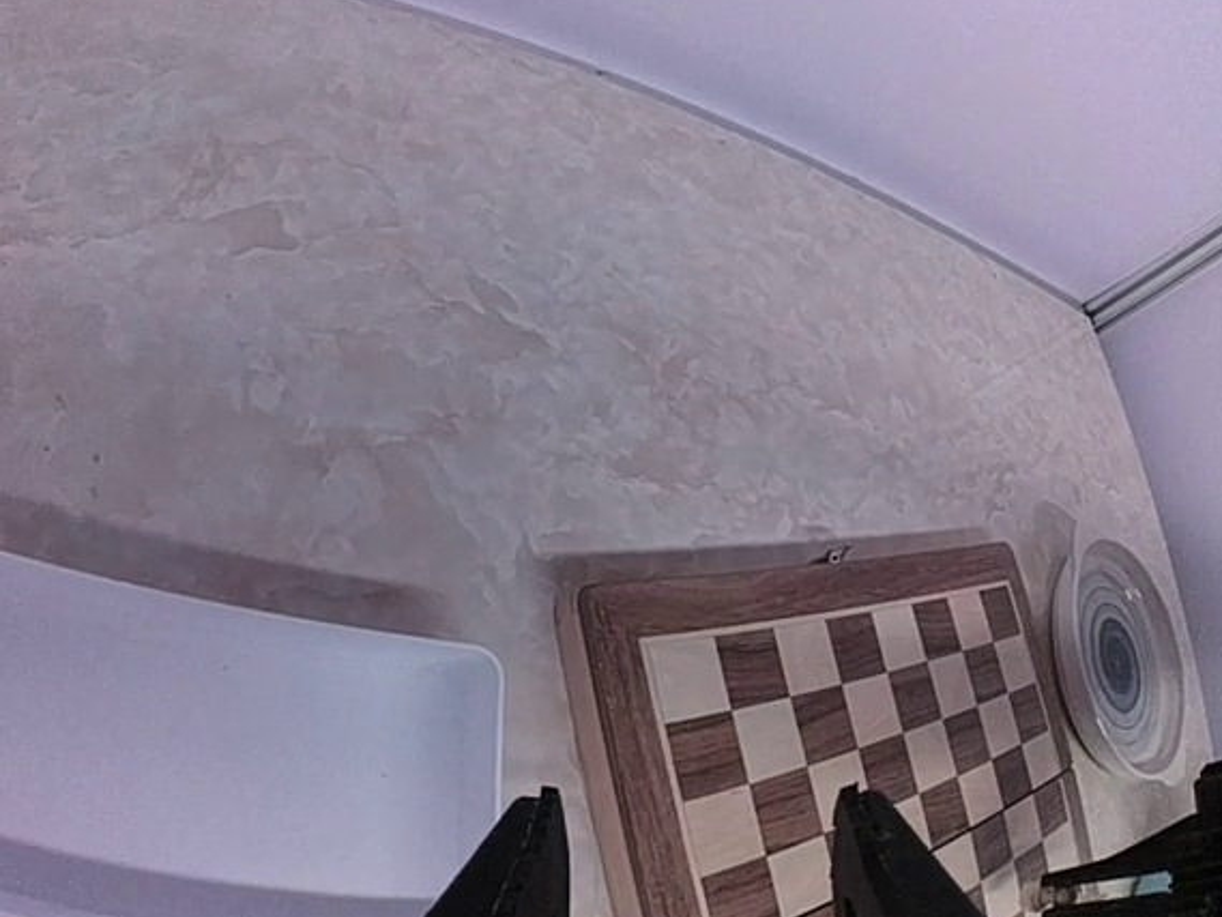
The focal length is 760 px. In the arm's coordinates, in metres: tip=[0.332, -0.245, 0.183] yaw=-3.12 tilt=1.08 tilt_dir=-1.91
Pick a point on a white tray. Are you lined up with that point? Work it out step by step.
White tray: at (237, 782)
Spot straight below the gripper: (412, 826)
Error right in the image ≈ -0.060 m
Error up in the image ≈ 0.005 m
Image right, in the arm's axes = (cos(yaw), sin(yaw)) = (cos(-3.12), sin(-3.12)) = (-1.000, -0.022)
Image up, in the arm's axes = (-sin(yaw), cos(yaw)) = (0.022, -1.000)
Move = error right × image right + error up × image up = -0.060 × (-1.000, -0.022) + 0.005 × (0.022, -1.000) = (0.060, -0.004) m
Goal = tip + move = (0.332, -0.245) + (0.060, -0.004) = (0.392, -0.249) m
Length of the move = √(0.060² + (-0.004)²) = 0.060 m
Lined up (within 0.02 m)? 0.060 ≥ 0.02, so no
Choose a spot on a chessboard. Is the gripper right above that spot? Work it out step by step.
Chessboard: at (752, 696)
Spot straight below the gripper: (412, 826)
Error right in the image ≈ 0.125 m
Error up in the image ≈ 0.055 m
Image right, in the arm's axes = (cos(yaw), sin(yaw)) = (cos(-3.12), sin(-3.12)) = (-1.000, -0.022)
Image up, in the arm's axes = (-sin(yaw), cos(yaw)) = (0.022, -1.000)
Move = error right × image right + error up × image up = 0.125 × (-1.000, -0.022) + 0.055 × (0.022, -1.000) = (-0.124, -0.058) m
Goal = tip + move = (0.332, -0.245) + (-0.124, -0.058) = (0.208, -0.303) m
Length of the move = √((-0.124)² + (-0.058)²) = 0.137 m
Lined up (within 0.02 m)? 0.137 ≥ 0.02, so no
